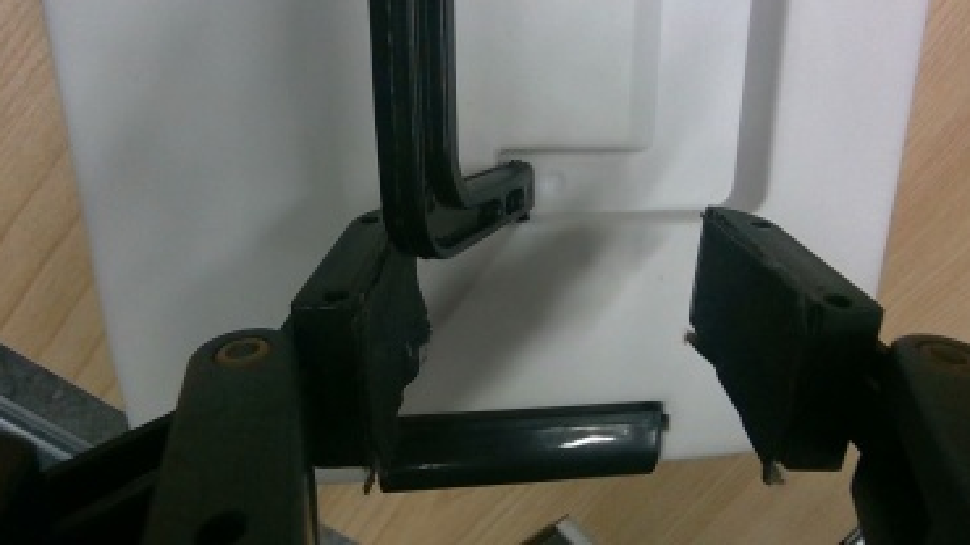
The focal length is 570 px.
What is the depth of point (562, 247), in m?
0.130
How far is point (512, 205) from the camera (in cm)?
11.3
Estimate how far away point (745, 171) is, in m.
0.130
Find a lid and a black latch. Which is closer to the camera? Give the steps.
Lid: at (213, 111), depth ≈ 11.4 cm
Black latch: at (525, 441), depth ≈ 13.5 cm
Depths: 11.4 < 13.5
Answer: lid
